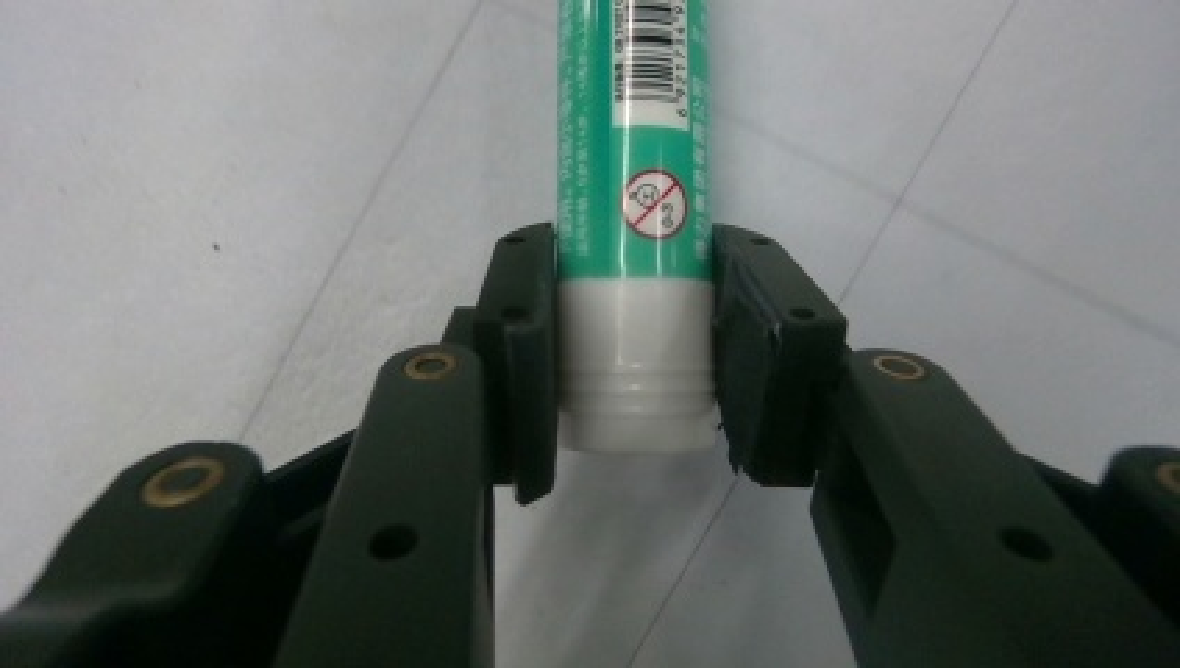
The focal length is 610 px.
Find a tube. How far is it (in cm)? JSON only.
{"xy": [630, 210], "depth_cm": 8.1}
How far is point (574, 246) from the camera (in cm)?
8.5
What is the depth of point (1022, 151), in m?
0.11
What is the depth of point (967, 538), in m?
0.05
